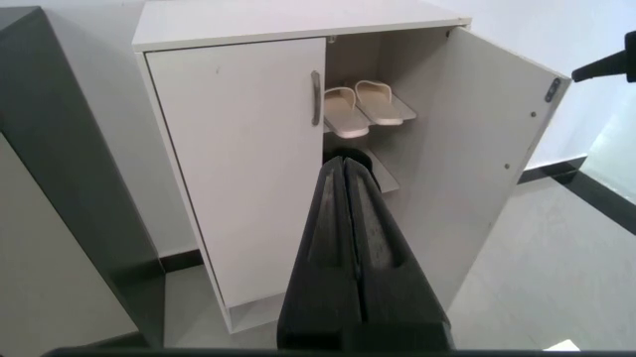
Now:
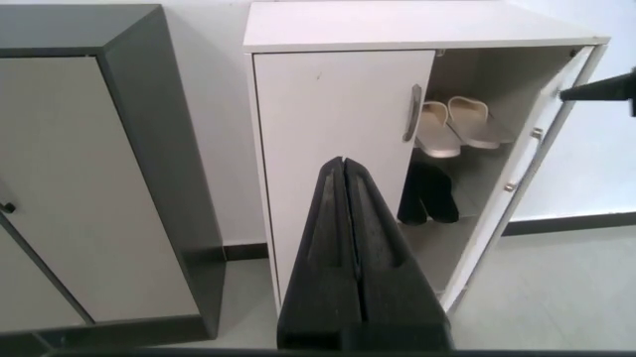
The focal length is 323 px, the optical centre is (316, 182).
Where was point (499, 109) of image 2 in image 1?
[402, 88]
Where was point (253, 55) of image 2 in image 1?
[145, 53]
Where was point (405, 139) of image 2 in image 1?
[314, 123]
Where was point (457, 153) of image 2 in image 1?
[366, 132]
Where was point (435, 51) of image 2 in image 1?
[326, 38]
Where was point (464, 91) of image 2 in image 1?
[371, 75]
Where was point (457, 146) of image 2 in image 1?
[366, 125]
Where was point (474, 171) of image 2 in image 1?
[389, 147]
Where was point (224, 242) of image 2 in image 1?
[159, 254]
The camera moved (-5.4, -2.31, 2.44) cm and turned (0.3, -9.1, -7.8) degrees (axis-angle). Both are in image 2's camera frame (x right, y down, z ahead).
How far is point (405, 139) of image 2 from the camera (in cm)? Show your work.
Same point in image 1: (314, 123)
Lens distortion: small
With the camera's turn undone = (314, 123) rotated by (-0.3, 9.1, 7.8) degrees = (374, 128)
Parallax in x = 374 - 405 = -31 px
Pixels from centre = 374 - 316 = 58 px
Depth = (focal length * move right - pixels from centre * move ahead) / parallax = (323 * (-5.4) - 58 * 2.44) / (-31) = (-1744.2 - 141.52) / (-31) = -1885.72 / (-31) = 60.8 cm
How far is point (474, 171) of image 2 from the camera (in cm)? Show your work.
Same point in image 1: (389, 147)
Lens distortion: small
With the camera's turn undone = (389, 147) rotated by (-0.3, 9.1, 7.8) degrees = (449, 161)
Parallax in x = 449 - 474 = -25 px
Pixels from centre = 449 - 316 = 133 px
Depth = (focal length * move right - pixels from centre * move ahead) / parallax = (323 * (-5.4) - 133 * 2.44) / (-25) = (-1744.2 - 324.52) / (-25) = -2068.72 / (-25) = 82.7 cm
